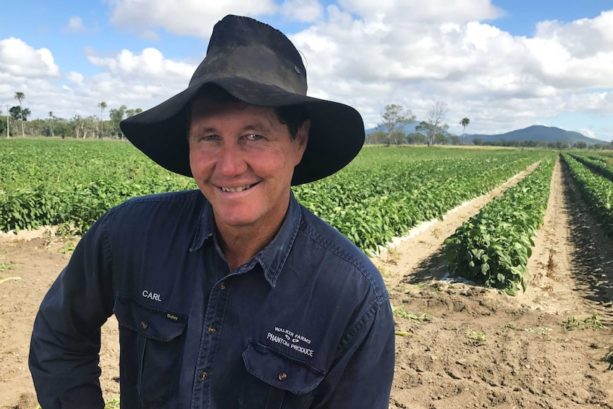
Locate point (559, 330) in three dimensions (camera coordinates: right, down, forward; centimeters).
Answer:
(341, 170, 608)

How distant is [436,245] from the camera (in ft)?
37.6

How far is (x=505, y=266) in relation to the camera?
24.9 feet

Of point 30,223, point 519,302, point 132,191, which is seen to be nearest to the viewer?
point 519,302

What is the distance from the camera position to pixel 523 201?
45.1ft

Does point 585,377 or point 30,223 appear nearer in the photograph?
point 585,377

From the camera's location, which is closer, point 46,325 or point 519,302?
point 46,325

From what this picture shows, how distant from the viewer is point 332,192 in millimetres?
14372

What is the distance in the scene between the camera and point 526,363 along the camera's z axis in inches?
195

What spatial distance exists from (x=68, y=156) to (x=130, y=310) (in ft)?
109

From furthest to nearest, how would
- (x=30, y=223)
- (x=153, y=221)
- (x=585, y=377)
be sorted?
(x=30, y=223) → (x=585, y=377) → (x=153, y=221)

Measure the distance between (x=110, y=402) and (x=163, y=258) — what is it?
271 cm

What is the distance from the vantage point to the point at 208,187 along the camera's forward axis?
1.55m

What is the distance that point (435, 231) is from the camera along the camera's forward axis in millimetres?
12728

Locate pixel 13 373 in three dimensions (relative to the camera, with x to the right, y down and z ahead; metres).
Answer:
(-2.76, 1.60, 4.28)

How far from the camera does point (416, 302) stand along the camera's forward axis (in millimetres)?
6861

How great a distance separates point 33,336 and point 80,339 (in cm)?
19

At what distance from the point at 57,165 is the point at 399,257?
20.2m

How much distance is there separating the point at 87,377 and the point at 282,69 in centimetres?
138

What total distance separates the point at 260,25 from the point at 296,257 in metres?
0.80

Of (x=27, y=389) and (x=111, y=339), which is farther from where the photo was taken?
(x=111, y=339)

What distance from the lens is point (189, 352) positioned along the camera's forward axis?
1.51m

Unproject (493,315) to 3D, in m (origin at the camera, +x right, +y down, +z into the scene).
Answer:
(2.68, 1.59, 6.49)
